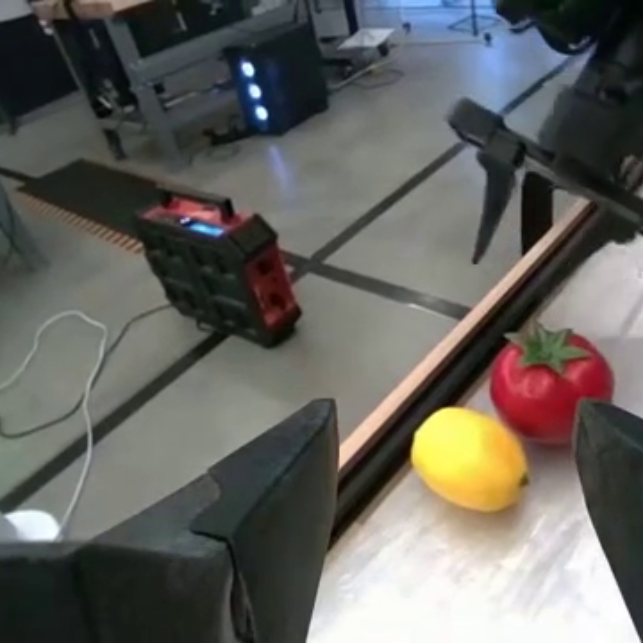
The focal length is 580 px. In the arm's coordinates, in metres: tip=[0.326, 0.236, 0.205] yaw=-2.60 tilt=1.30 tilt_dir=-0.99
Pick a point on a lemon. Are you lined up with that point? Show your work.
Lemon: pixel (470, 463)
Going straight down, the gripper lands: below the picture
Offset right in the picture ≈ 0.002 m
Offset up in the picture ≈ 0.127 m
Picture right, in the arm's axes = (cos(yaw), sin(yaw)) = (cos(-2.60), sin(-2.60)) = (-0.857, -0.516)
Picture up, in the arm's axes = (-sin(yaw), cos(yaw)) = (0.516, -0.857)
Move = offset right · picture right + offset up · picture up = 0.002 · (-0.857, -0.516) + 0.127 · (0.516, -0.857) = (0.064, -0.110) m
New position = tip + move = (0.326, 0.236) + (0.064, -0.110) = (0.390, 0.126) m
Length of the move = √(0.064² + (-0.110)²) = 0.127 m
Lined up (within 0.02 m)? 0.127 ≥ 0.02, so no
